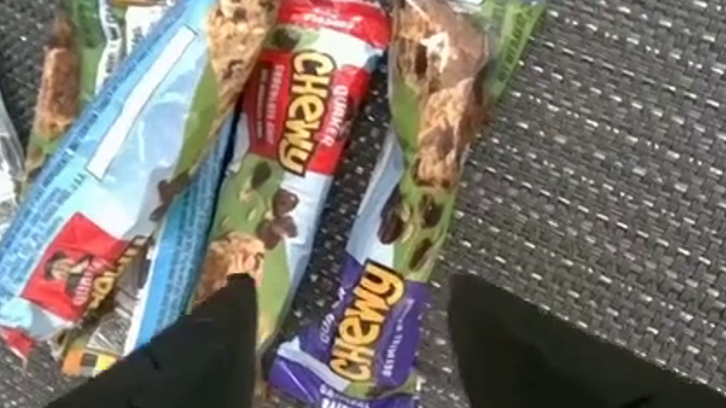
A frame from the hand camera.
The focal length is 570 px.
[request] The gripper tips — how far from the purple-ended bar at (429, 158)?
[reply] About 4.1 cm straight-line.
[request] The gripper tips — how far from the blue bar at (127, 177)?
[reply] About 7.2 cm straight-line.
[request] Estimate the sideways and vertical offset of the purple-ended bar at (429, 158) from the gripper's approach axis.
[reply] Shift 1.7 cm to the right and 2.0 cm up.
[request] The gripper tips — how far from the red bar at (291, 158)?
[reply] About 5.7 cm straight-line.
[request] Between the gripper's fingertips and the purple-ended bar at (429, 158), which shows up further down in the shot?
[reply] In the shot, the gripper's fingertips appear further down.
